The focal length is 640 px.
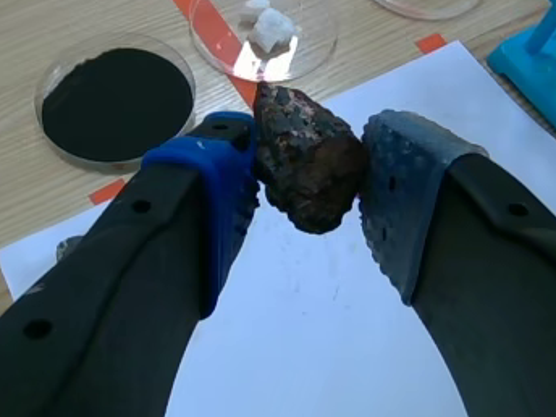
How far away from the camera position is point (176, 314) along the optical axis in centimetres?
11.1

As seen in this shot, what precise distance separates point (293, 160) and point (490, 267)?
4.8cm

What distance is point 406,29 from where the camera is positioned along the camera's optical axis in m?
0.390

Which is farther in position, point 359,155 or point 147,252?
point 359,155

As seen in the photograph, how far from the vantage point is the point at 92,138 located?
0.333 m

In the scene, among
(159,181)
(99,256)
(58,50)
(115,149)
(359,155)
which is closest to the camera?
(99,256)

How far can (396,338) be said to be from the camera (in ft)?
0.995

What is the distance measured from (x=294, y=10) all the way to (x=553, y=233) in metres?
0.320

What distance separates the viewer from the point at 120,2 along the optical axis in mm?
380

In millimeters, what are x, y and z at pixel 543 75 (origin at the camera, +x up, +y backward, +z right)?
(76, -360, 151)

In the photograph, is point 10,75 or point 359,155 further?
point 10,75

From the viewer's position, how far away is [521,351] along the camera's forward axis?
0.097m

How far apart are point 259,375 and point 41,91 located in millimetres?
194

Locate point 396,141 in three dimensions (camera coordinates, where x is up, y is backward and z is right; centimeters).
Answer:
(1.4, -13.0, 2.4)

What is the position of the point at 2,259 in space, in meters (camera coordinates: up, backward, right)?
(-0.024, -0.304, -0.132)

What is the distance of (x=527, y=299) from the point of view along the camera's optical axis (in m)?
0.095

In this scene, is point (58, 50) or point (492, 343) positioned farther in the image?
point (58, 50)

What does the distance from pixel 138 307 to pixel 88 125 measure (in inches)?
10.43

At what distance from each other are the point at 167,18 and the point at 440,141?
0.293 meters

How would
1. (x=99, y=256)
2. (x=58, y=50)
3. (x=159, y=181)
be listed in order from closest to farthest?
(x=99, y=256)
(x=159, y=181)
(x=58, y=50)

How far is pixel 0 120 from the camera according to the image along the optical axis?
337 mm

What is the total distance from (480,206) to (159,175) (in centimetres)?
5.5

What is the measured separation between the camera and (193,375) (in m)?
0.289
